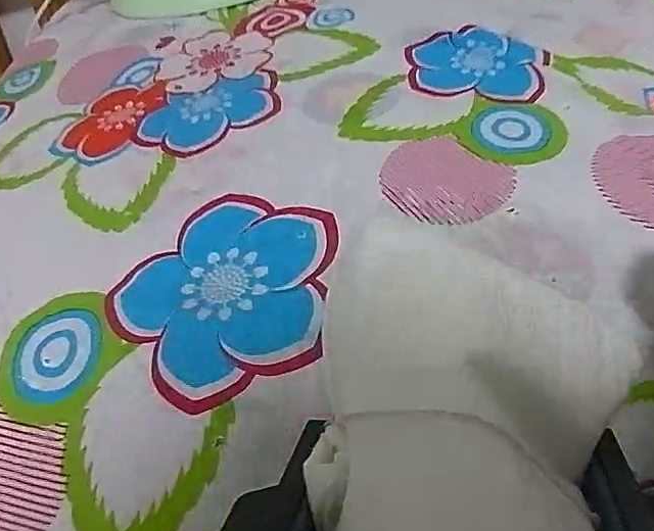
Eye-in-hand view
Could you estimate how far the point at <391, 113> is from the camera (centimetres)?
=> Approximately 27.9 centimeters
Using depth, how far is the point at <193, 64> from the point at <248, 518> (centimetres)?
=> Approximately 30.4 centimeters
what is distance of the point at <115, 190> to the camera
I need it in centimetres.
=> Approximately 26.8 centimeters
